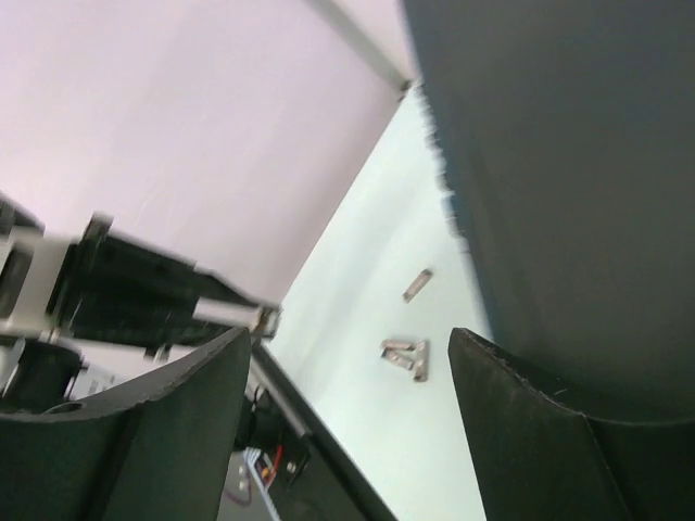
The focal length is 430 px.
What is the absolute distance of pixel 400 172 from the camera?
33.02 inches

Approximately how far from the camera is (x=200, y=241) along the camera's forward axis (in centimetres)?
88.5

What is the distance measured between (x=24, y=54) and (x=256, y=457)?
776mm

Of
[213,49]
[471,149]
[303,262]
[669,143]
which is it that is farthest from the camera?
[303,262]

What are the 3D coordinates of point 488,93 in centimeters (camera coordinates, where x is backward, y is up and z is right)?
(-25.5, 10.2, 8.2)

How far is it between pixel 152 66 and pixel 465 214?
2.478 feet

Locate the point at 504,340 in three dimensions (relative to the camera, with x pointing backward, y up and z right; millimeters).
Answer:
(-175, -32, 63)

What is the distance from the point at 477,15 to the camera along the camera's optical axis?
0.300m

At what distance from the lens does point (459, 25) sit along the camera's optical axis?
0.312m

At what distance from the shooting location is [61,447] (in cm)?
5.3

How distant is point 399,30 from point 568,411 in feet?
3.037

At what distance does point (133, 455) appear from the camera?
7.0 cm

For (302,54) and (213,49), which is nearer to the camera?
(213,49)

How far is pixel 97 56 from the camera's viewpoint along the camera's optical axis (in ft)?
2.348

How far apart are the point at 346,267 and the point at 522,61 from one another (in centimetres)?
61.3

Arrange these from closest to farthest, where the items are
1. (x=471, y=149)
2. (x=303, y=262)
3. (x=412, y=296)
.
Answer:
(x=471, y=149), (x=412, y=296), (x=303, y=262)

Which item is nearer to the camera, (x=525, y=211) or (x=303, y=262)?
(x=525, y=211)

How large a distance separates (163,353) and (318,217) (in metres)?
0.724

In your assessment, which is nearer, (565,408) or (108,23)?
(565,408)

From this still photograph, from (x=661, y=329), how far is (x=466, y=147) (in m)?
0.148

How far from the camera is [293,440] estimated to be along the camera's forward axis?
0.715 metres

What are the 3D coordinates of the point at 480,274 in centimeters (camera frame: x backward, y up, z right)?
(-19.9, -0.5, 6.0)

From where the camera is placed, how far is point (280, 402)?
2.550 feet
